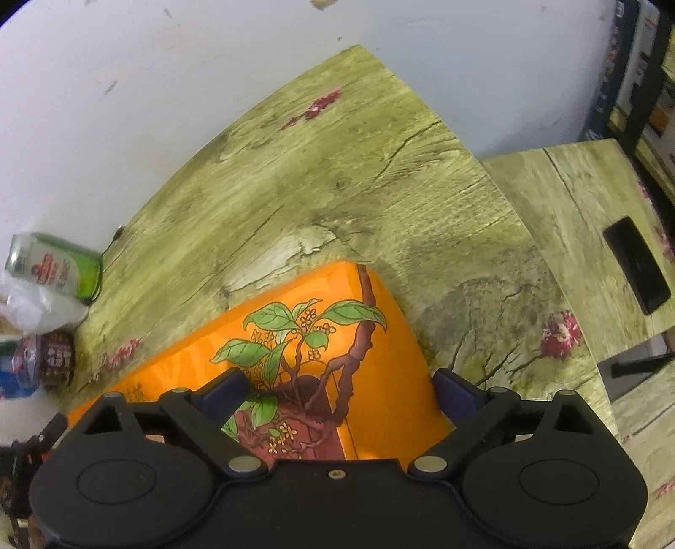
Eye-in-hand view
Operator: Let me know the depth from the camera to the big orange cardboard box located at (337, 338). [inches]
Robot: 5 inches
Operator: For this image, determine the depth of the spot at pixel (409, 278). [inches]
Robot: 7 inches
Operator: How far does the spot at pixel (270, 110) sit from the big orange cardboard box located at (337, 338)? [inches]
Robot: 11 inches
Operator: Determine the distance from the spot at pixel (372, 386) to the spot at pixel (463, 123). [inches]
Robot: 19 inches
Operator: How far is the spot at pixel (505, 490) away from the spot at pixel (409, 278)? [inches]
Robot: 6 inches
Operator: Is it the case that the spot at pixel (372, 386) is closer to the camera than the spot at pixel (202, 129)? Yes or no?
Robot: yes
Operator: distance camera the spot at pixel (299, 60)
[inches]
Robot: 11 inches
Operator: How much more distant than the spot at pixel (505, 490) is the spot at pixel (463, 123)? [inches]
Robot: 15 inches
